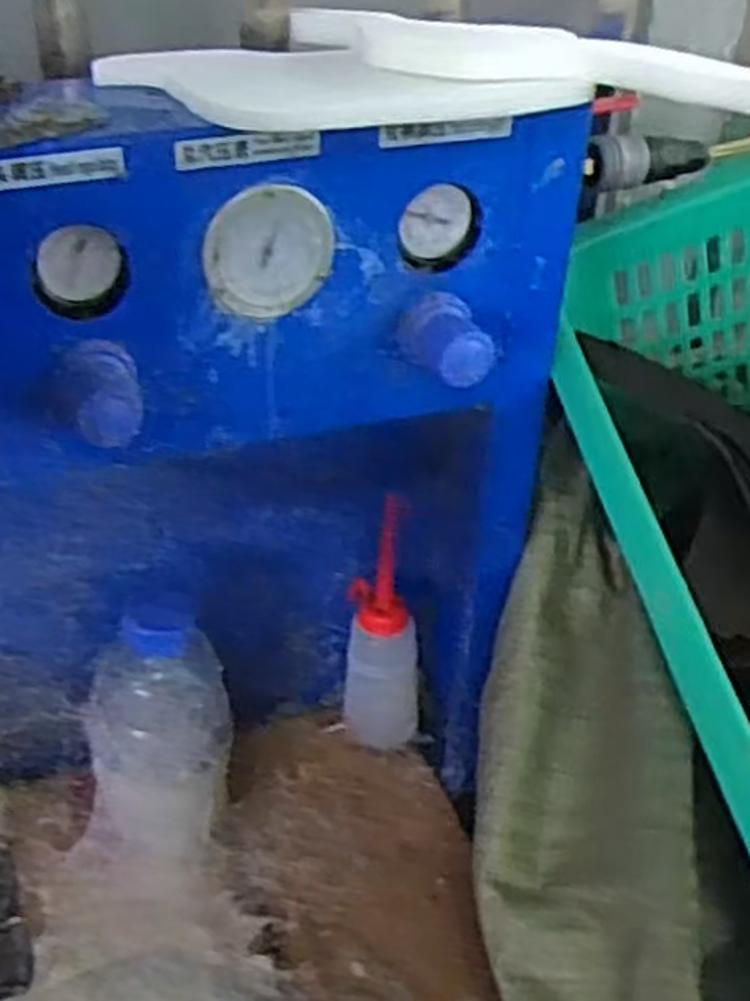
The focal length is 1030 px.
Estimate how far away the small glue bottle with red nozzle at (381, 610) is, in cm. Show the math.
Edges: (388, 495), (386, 751)
Real span ≈ 17.2 cm
Span in pixels = √((388 - 386)² + (751 - 495)²) = 256 px
Distance = focal length · real span / span in pixels = 1030 · 17.2 / 256 = 69.2 cm
